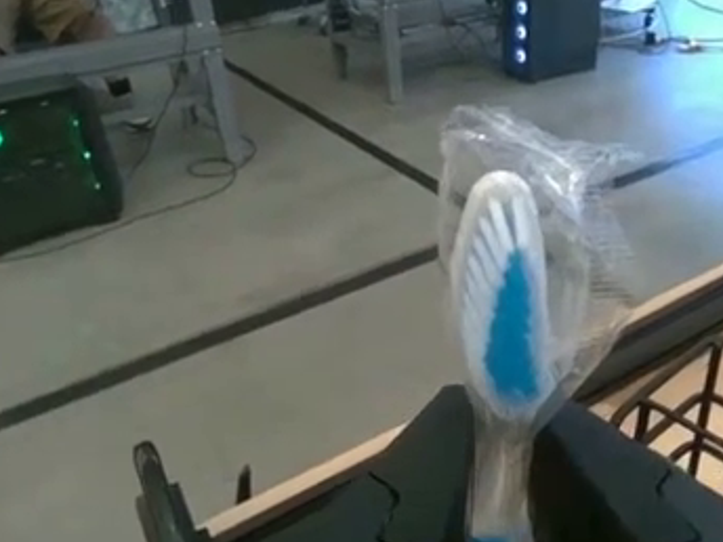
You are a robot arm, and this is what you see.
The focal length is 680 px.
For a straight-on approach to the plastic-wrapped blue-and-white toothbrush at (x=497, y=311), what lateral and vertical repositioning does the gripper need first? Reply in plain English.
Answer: Move the gripper 0.3 centimetres to the left and 2.2 centimetres up.
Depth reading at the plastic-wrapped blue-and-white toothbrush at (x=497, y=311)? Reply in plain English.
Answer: Maybe 8.8 centimetres.
